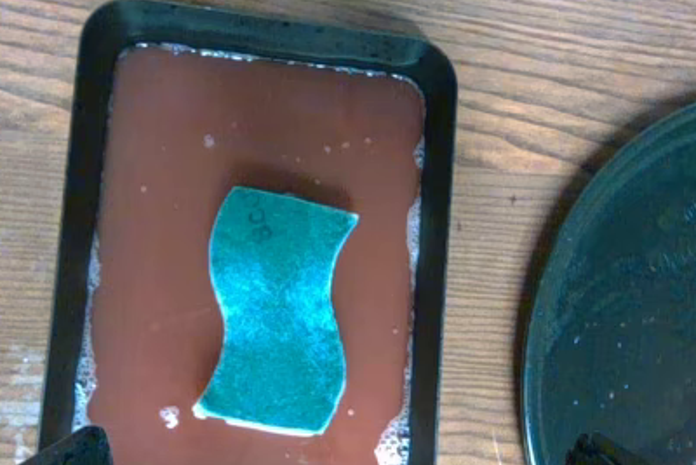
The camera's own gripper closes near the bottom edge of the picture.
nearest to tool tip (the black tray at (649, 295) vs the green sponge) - The green sponge
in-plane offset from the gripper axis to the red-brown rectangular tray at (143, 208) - 10 centimetres left and 3 centimetres down
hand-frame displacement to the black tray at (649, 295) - 19 centimetres right, 10 centimetres down and 22 centimetres forward
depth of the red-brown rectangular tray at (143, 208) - 30 centimetres
